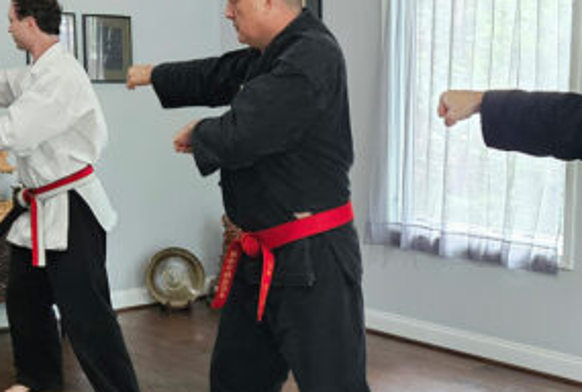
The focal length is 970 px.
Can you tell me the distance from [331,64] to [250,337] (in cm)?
80

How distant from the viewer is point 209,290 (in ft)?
18.4

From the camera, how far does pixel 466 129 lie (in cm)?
438

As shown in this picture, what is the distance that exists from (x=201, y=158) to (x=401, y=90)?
253cm

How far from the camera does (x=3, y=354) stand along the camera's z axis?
4674 mm

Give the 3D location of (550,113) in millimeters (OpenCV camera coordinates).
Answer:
(508, -162, 1862)

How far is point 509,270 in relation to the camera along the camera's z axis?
4258 millimetres

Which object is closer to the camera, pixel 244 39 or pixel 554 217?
pixel 244 39

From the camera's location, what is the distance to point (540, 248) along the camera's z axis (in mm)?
4102

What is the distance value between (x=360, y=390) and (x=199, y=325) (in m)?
2.73

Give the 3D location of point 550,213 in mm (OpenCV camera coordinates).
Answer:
(1114, 74, 4077)

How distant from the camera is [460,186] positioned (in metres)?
4.42

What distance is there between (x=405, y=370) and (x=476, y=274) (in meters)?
0.56

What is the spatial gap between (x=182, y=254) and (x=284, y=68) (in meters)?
3.28

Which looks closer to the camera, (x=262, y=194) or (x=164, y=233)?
(x=262, y=194)

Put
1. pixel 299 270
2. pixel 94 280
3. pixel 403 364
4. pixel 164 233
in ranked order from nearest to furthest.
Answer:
pixel 299 270 < pixel 94 280 < pixel 403 364 < pixel 164 233

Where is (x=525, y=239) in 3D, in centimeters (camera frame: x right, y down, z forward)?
(103, 19, 418)

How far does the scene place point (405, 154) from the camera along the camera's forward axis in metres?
4.67

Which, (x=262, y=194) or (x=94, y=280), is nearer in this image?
(x=262, y=194)

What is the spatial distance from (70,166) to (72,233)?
0.80 feet

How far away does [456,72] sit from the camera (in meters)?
4.37

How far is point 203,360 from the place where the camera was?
14.7 feet

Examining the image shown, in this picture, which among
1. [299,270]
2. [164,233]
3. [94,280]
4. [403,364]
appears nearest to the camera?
[299,270]
